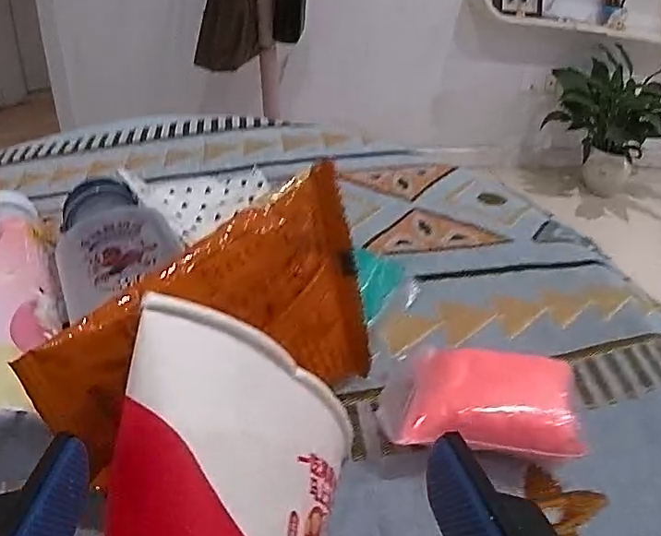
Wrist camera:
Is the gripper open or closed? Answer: It is open.
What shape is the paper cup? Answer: It is a tapered cylinder, wider at one end than the other.
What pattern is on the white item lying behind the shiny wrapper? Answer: It has small dark spots on a white background.
in the picture how much farther away the pink packet seen at 487,405 is than the red-and-white paper cup seen at 220,488
Use cm. A rough figure will do. Answer in a sentence. Answer: The pink packet seen at 487,405 sits 6 centimetres further back.
I'd like the distance from the camera to the orange foil wrapper seen at 266,276. Use cm. A rough figure will do. Tell me briefly. Answer: 16 centimetres.
